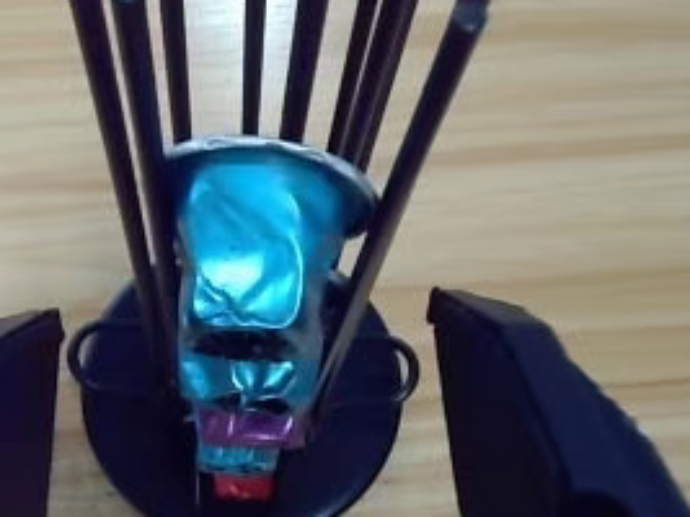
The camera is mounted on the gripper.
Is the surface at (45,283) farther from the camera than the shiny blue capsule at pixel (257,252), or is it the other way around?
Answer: The surface at (45,283)
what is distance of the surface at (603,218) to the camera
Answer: 31.8 centimeters
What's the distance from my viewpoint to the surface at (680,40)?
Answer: 36.5 centimeters
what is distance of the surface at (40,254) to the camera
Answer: 27.5 centimeters
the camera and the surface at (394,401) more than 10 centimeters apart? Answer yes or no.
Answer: Yes
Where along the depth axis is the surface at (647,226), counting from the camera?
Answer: 32.0 centimeters
